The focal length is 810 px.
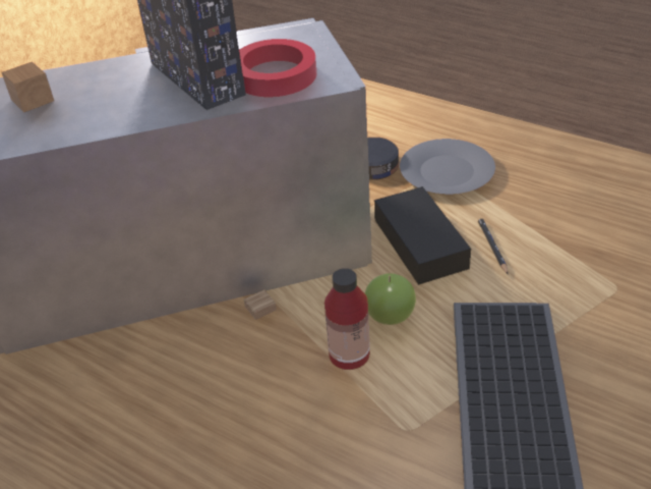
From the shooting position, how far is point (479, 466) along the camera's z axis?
2.980 ft

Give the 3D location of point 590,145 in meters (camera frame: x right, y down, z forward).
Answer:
(0.460, -0.172, 1.397)

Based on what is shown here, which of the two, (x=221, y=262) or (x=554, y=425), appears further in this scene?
(x=221, y=262)

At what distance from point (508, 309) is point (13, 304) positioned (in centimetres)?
64.6

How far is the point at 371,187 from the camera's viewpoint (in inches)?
52.85

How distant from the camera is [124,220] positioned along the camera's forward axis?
103.1cm

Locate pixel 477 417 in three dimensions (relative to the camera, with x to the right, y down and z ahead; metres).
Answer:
(0.180, 0.205, 0.960)

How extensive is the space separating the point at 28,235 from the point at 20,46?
65.1 centimetres

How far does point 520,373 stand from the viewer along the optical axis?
1.00m

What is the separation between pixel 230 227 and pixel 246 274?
0.09 meters

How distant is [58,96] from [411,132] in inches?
25.46

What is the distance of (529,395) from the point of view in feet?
3.22

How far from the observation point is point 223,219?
3.518ft

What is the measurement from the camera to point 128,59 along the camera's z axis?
110.0cm

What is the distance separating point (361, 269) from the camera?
1.19 metres

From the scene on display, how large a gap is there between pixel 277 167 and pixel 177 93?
15.4 centimetres

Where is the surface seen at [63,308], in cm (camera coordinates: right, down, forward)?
(-34.5, 8.4, 109.0)

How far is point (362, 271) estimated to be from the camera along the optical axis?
1.19 m

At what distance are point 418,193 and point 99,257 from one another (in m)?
0.49
